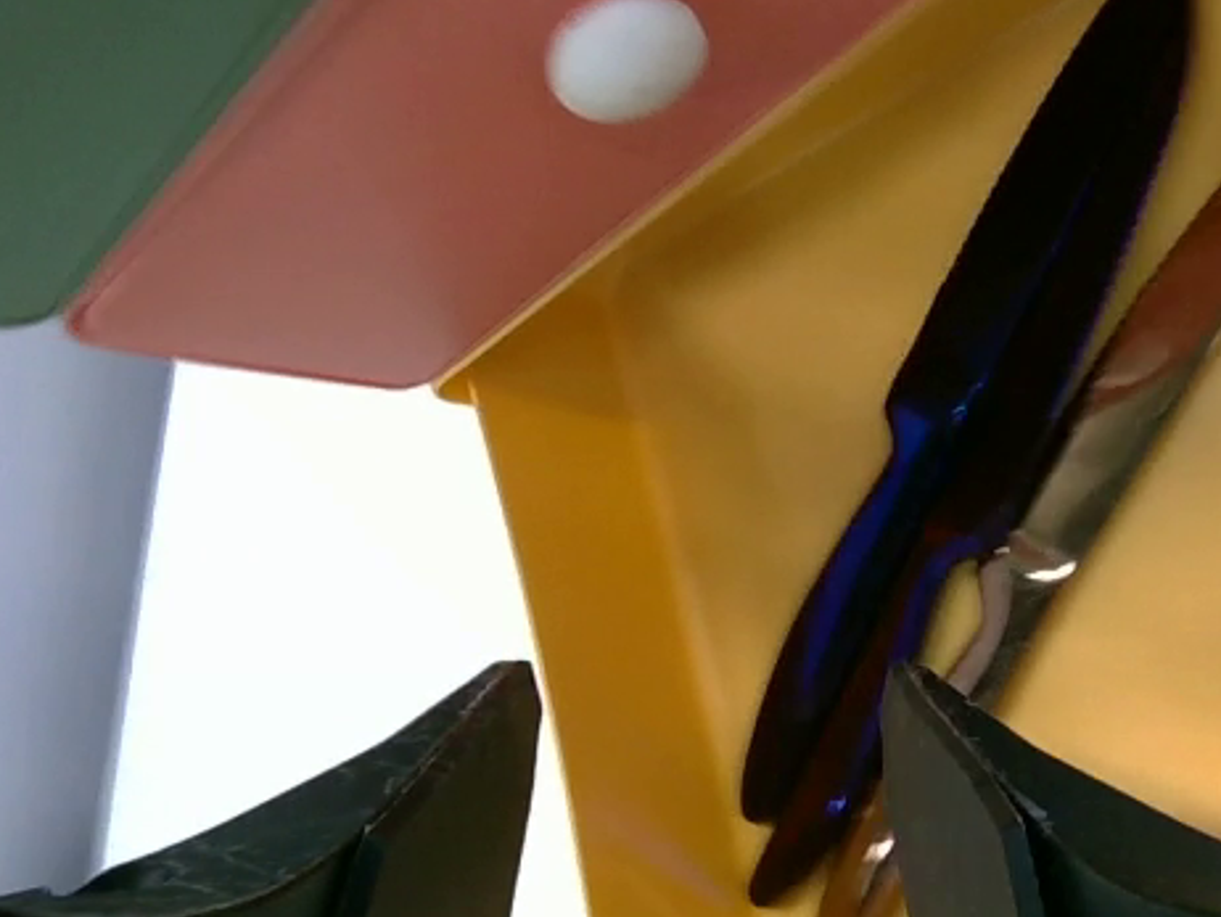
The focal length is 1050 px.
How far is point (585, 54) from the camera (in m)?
0.14
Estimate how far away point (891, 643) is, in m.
0.23
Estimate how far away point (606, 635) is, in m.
0.24
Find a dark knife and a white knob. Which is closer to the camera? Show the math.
Dark knife: pixel (1026, 228), depth ≈ 21.4 cm
White knob: pixel (627, 51), depth ≈ 13.6 cm
Depths: 13.6 < 21.4
Answer: white knob
